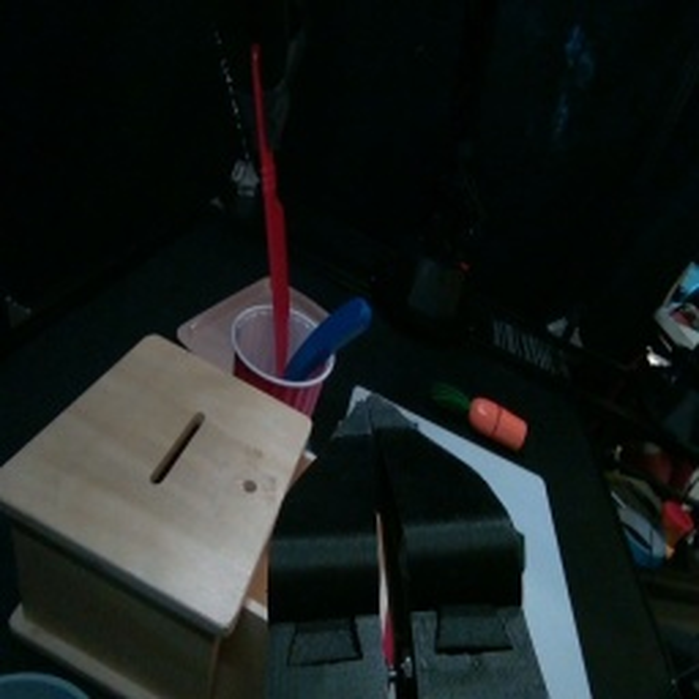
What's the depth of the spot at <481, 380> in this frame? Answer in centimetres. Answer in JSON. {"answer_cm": 69.6}
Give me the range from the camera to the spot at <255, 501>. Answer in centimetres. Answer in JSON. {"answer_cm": 25.6}
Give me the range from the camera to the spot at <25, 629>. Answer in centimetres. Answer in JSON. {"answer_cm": 26.6}
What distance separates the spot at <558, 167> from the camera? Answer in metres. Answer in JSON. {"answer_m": 0.878}
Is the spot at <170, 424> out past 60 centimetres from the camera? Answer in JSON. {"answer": false}
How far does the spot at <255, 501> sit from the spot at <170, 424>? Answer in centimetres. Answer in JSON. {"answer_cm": 7.1}
